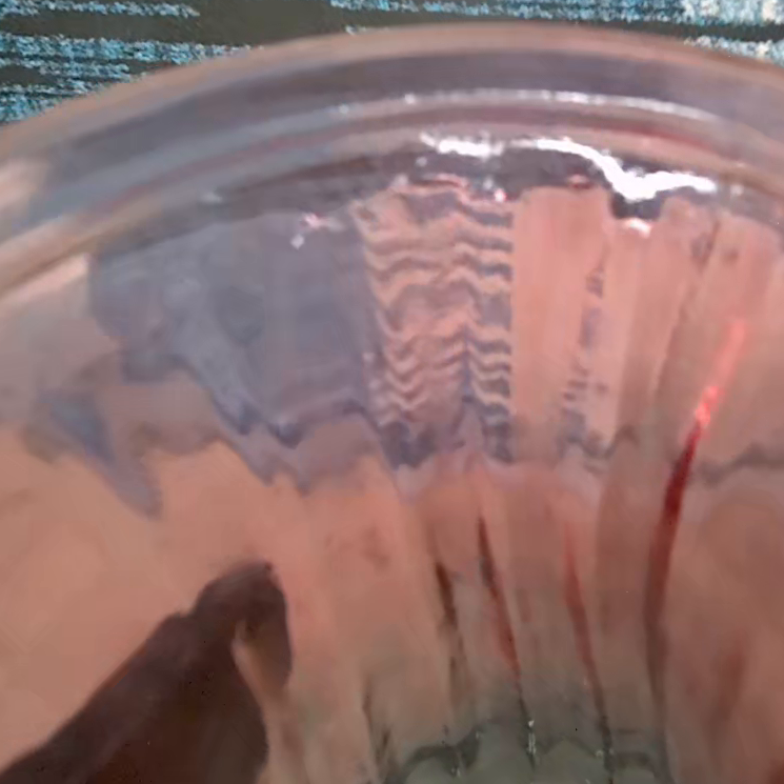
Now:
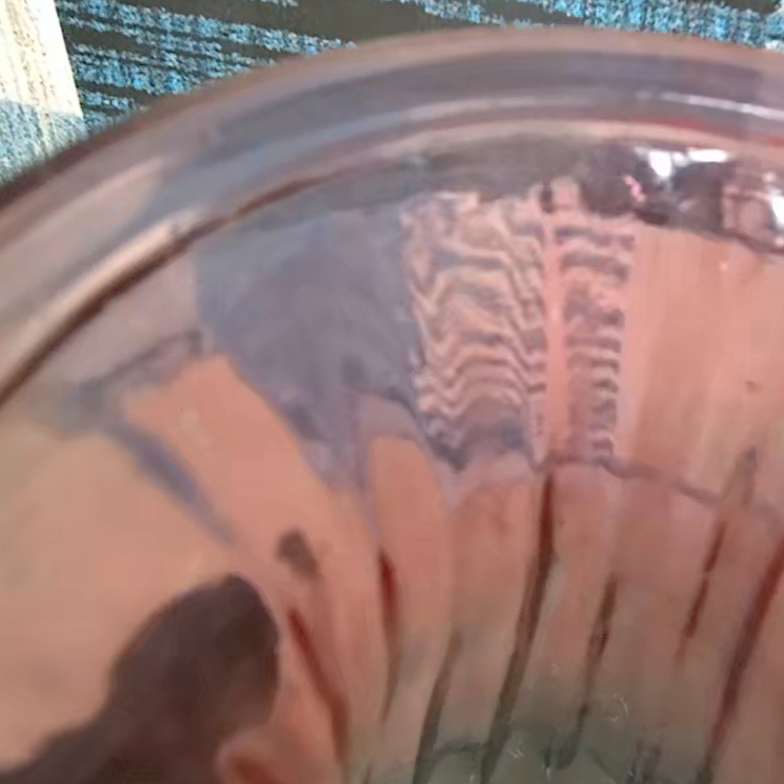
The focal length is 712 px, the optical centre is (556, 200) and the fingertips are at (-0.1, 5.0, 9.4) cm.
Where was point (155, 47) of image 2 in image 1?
[60, 76]
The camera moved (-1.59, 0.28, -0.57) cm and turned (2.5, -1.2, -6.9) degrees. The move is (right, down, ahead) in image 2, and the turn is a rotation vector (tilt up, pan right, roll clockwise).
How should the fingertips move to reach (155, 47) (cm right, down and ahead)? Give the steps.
In image 1: (60, 76)
Lens distortion: small
With the camera's turn undone = (60, 76) rotated by (-2.5, 1.2, 6.9) degrees = (102, 53)
Shift in x = 102 − 155 = -53 px
Pixels from centre = 102 − 556 = -454 px
Depth = (focal length × move right − pixels from centre × move ahead) ÷ shift = (712 × (-1.59) − (-454) × (-0.57)) ÷ (-53) = (-1132.08 − 258.78) ÷ (-53) = -1390.86 ÷ (-53) = 26.2 cm
Right of the camera ≈ -14.8 cm
Down from the camera ≈ -5.3 cm
Offset = (right, down, depth) − fingertips = (-14.8, -5.3, 26.2) − (-0.1, 5.0, 9.4) = (-14.7, -10.3, 16.8) cm
If I closed now, would that point be between the fingertips? no
